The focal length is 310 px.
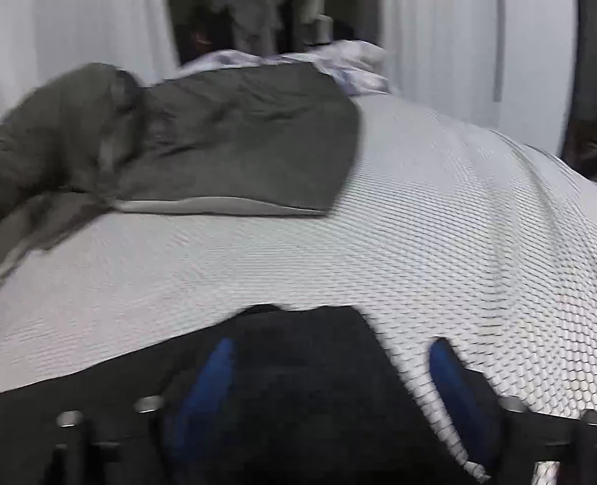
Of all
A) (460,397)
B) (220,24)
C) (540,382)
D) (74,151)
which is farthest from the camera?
(220,24)

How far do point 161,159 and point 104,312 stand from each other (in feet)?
1.230

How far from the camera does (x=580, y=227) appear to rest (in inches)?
10.85

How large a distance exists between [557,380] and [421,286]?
15.1 cm

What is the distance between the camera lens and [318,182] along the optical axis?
435 mm

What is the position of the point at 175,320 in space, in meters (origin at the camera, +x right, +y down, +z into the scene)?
(-0.117, 0.072, 0.266)

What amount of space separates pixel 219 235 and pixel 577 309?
0.410 metres

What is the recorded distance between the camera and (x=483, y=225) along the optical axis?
0.314 meters

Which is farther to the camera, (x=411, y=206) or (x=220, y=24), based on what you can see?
(x=220, y=24)

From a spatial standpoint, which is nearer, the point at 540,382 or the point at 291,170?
the point at 540,382

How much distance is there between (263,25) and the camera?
2.437 metres

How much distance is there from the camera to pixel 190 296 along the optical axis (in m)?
0.291

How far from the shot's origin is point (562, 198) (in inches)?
12.89

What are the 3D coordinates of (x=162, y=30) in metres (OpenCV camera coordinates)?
(-0.811, -1.221, 1.328)

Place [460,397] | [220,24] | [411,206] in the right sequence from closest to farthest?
[460,397] → [411,206] → [220,24]

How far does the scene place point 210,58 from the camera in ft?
3.237

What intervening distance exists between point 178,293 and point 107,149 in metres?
0.517

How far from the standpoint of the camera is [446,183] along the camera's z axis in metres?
0.404

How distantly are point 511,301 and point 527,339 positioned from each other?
43mm

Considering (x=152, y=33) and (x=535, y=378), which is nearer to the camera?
(x=535, y=378)

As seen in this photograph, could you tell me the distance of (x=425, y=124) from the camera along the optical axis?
2.131ft

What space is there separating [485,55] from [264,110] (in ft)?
4.805

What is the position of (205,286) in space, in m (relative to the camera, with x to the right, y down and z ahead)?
(-0.095, 0.043, 0.301)
